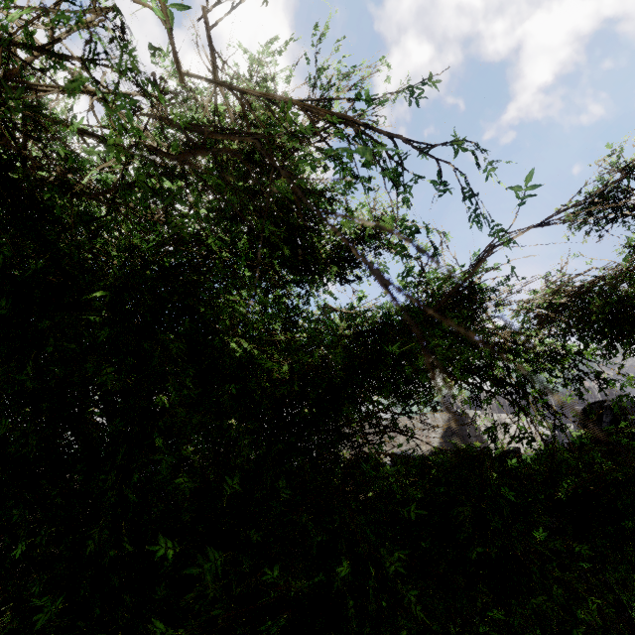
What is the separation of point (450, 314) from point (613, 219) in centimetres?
673

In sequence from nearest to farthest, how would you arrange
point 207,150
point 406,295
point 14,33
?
point 406,295 < point 207,150 < point 14,33

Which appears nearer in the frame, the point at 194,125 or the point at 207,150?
the point at 207,150

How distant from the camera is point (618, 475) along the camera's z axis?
287 cm

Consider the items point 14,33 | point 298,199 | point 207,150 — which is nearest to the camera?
point 298,199

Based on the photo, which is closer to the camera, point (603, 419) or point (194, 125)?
point (194, 125)

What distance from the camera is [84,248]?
2133 mm

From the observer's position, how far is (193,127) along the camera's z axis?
3.83 ft

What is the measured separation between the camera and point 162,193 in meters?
1.20

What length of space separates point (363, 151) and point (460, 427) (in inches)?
1194

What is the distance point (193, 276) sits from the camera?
246cm

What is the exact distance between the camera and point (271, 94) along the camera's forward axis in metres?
1.42

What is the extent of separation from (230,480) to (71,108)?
1.85m

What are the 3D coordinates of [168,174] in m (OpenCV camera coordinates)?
(-0.64, -0.62, 1.37)

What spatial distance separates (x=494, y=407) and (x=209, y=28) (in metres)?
55.4

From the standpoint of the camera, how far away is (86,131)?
5.69ft

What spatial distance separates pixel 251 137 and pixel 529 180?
1.95 meters

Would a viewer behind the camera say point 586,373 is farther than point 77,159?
Yes

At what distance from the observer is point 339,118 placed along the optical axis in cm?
146

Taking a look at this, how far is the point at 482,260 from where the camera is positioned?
7.78 feet

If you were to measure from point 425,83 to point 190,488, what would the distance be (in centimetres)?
484

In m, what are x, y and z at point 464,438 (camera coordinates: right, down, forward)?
(12.15, 9.94, 26.19)

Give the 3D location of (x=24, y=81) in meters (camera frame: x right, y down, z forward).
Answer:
(-1.17, -0.94, 1.27)
